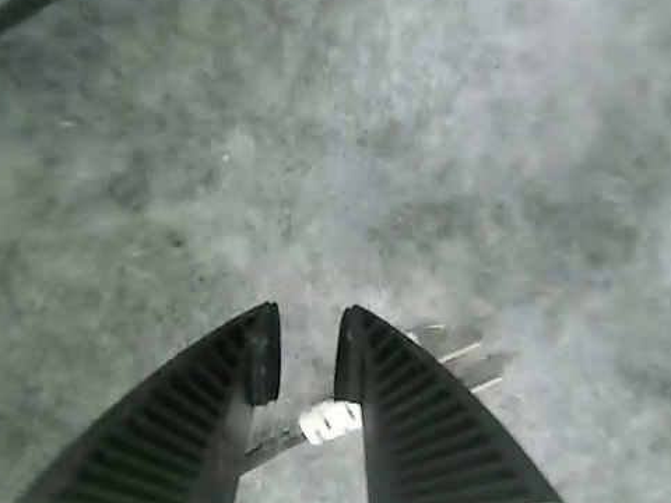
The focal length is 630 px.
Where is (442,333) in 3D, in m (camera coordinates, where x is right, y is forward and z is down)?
(0.028, 0.164, 0.021)

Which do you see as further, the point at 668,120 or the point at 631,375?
the point at 631,375

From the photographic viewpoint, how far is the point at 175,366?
0.11 meters

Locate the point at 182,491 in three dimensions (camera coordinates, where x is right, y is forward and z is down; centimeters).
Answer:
(-2.0, 8.4, 3.1)

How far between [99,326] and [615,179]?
13.1cm

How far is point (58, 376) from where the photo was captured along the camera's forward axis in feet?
0.56

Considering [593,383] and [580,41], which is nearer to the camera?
[580,41]

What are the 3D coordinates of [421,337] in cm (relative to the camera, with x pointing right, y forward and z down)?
(2.2, 16.4, 2.2)

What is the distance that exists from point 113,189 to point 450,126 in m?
0.08

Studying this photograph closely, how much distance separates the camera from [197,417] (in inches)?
3.85

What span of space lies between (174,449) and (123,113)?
0.08 m

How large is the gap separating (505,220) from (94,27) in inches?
3.97

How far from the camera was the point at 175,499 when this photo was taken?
83mm

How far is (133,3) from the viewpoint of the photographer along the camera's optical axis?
128 millimetres

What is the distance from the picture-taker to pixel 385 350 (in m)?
0.12

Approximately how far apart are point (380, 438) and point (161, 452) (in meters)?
0.03

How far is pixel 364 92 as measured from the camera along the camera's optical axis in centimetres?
13.6

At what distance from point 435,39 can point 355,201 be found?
4.0cm

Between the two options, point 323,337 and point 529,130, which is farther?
point 323,337

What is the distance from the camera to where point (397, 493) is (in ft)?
0.28

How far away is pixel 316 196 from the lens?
0.15 m
